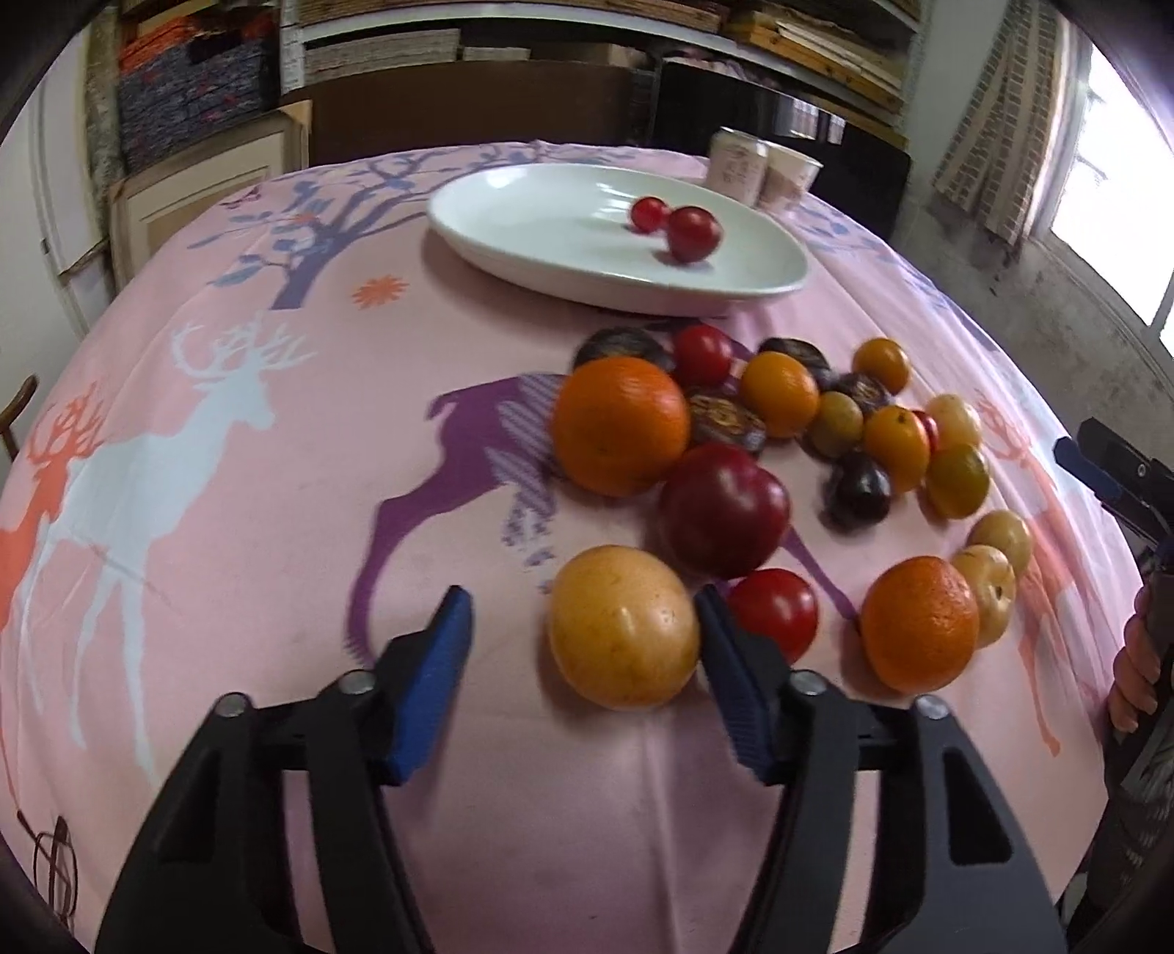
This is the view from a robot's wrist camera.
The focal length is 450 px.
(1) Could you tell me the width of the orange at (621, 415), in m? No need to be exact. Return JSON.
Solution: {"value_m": 0.04}
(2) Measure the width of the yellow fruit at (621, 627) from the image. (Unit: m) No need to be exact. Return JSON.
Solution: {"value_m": 0.04}
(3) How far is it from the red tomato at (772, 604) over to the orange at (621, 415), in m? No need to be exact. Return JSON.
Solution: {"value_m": 0.07}
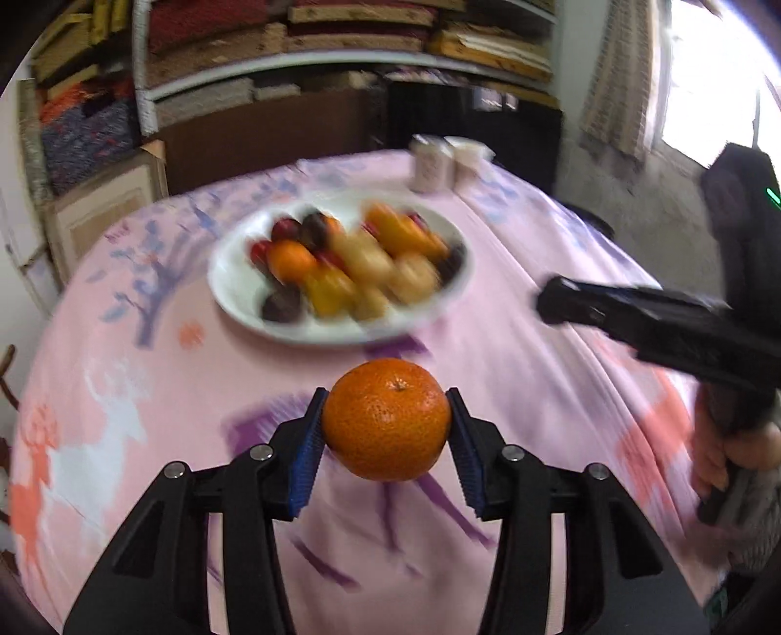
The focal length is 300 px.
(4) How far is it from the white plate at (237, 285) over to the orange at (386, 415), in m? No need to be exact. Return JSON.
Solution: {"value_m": 0.23}
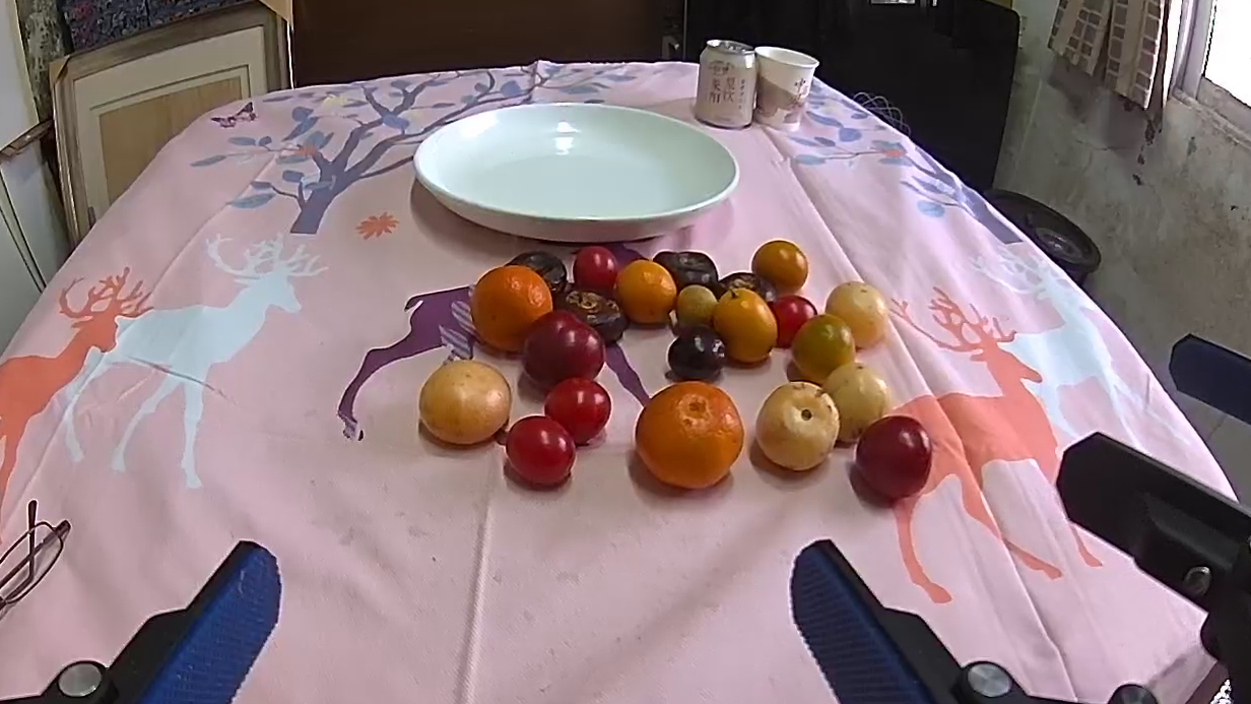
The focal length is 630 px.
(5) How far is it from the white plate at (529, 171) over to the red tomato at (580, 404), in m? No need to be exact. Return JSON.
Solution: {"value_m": 0.30}
